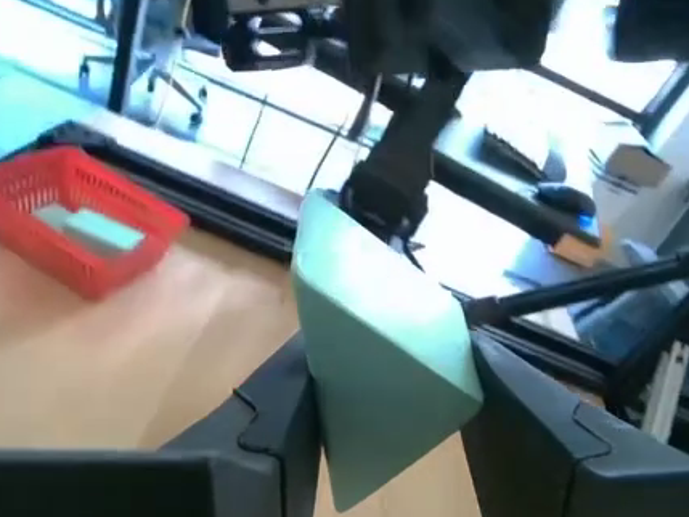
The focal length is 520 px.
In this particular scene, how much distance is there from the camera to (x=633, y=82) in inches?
122.04

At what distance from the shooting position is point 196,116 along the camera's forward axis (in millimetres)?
2887

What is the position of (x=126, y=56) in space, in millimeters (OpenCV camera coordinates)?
(-935, -862, 2207)

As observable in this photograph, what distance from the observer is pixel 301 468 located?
2.77 inches

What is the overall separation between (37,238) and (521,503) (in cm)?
46.5

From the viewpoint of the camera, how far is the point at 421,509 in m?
0.422

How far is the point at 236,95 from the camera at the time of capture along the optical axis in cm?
328.0

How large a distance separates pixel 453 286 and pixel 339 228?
1.991ft

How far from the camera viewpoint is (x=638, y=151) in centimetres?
308.2

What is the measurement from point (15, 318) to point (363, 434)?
416 millimetres

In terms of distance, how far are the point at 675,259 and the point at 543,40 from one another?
48.6 centimetres

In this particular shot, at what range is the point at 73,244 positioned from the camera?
1.410 ft

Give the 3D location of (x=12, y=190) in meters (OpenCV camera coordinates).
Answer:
(-0.304, -0.062, 0.468)

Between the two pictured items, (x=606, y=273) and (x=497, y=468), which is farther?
(x=606, y=273)

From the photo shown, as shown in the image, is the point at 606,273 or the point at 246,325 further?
the point at 606,273

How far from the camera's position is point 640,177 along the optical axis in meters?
3.112

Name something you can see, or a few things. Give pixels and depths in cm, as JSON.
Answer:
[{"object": "red basket", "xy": [81, 217], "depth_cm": 45.9}, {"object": "pale teal-green flat block", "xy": [384, 355], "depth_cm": 8.3}]

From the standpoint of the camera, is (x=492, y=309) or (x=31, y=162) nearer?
(x=31, y=162)
